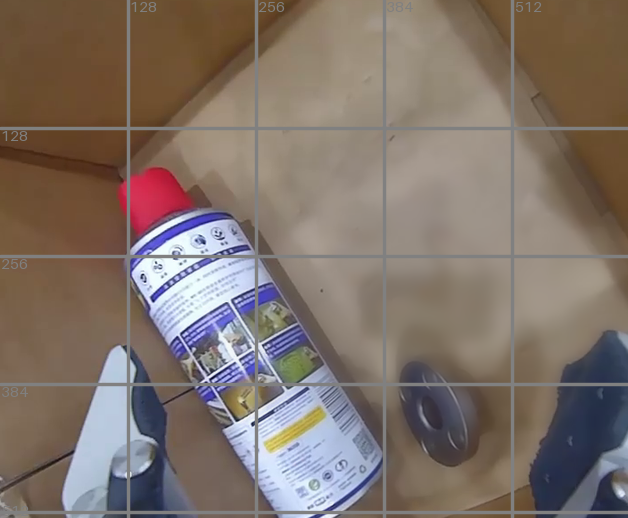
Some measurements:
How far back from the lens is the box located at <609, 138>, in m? 0.153
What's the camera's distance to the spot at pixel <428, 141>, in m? 0.224
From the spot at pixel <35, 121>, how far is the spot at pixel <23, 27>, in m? 0.053
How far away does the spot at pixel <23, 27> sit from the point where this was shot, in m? 0.181
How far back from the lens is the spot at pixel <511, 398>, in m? 0.211
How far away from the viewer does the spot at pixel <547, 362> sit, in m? 0.204
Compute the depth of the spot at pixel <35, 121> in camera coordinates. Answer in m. 0.224
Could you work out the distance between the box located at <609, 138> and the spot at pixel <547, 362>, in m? 0.113
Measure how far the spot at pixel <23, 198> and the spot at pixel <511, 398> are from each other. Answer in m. 0.264
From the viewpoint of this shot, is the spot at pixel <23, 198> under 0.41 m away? yes
